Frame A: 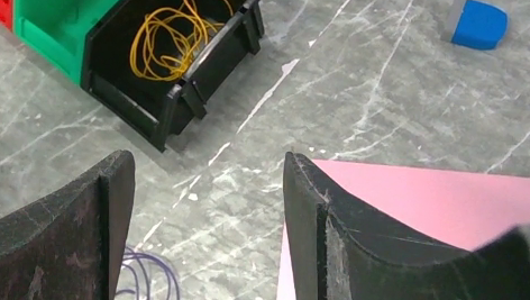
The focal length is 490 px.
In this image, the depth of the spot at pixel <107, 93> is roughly 0.478 m.
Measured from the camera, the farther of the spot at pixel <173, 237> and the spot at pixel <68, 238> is the spot at pixel <173, 237>.
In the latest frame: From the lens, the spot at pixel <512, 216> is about 0.431 m away.
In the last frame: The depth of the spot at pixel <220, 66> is 0.471 m.
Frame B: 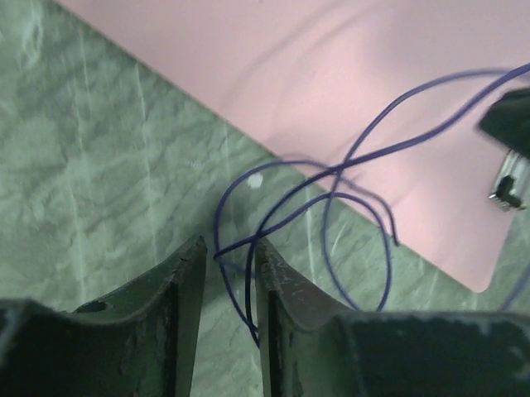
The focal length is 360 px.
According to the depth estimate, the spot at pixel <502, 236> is 0.247 m from the camera.
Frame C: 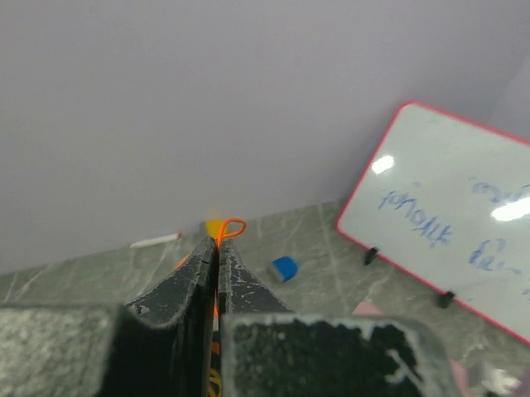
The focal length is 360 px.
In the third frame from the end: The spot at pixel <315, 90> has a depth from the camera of 0.491 m.
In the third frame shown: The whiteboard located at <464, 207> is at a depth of 0.675 m.
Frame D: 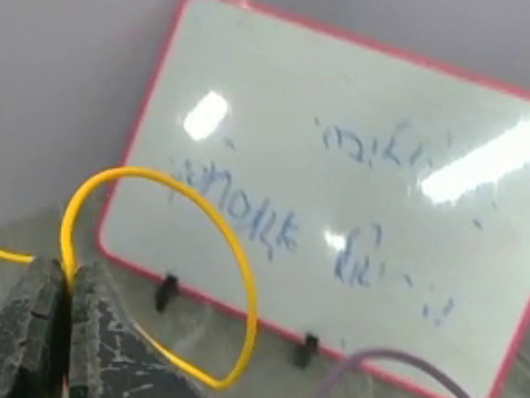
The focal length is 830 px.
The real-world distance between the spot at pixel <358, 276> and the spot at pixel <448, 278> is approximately 0.082 m.
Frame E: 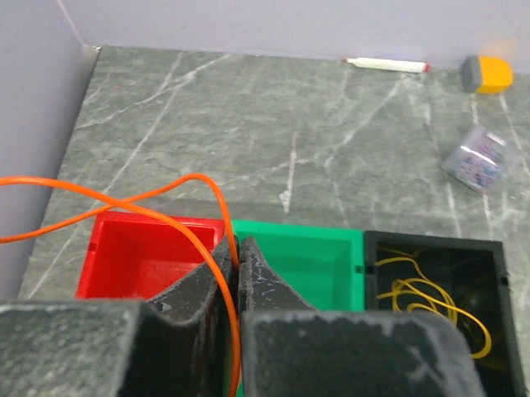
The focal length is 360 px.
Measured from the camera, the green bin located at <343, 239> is 0.314 m away.
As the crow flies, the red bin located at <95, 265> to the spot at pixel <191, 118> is 0.221 m.
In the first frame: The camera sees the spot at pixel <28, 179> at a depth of 0.497 m.
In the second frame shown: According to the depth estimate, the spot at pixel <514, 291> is 0.265 m from the camera.
